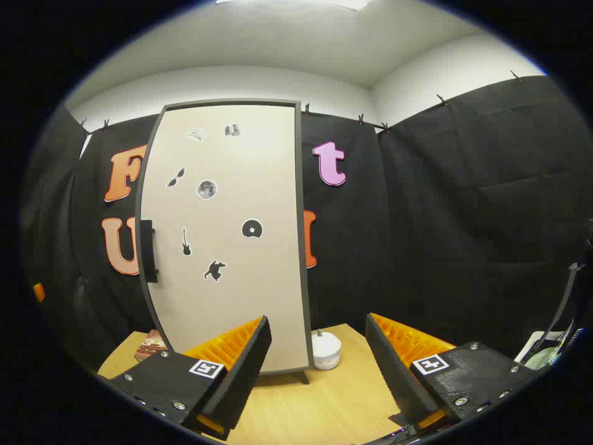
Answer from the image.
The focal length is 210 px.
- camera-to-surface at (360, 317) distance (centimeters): 100
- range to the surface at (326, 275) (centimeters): 101
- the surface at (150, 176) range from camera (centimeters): 37
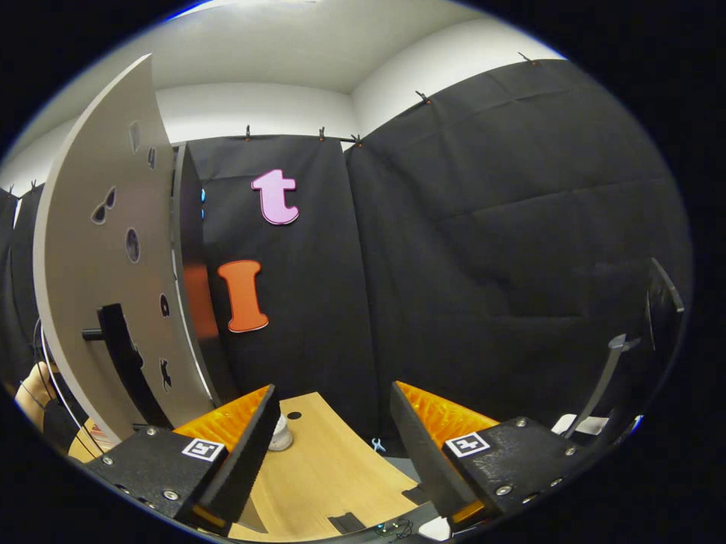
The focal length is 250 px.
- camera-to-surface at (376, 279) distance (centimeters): 106
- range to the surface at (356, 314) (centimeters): 108
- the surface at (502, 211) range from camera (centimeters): 56
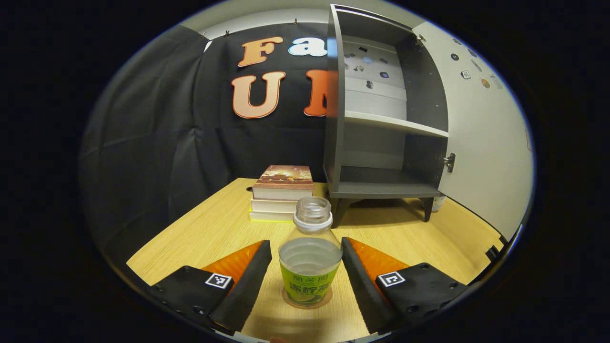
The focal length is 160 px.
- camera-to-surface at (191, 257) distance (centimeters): 25
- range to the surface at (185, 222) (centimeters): 37
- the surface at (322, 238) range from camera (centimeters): 13
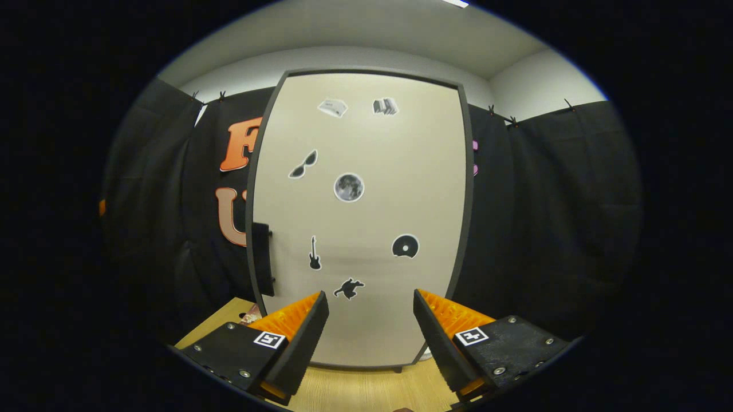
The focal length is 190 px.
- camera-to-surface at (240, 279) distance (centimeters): 90
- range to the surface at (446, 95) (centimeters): 30
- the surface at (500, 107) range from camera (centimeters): 121
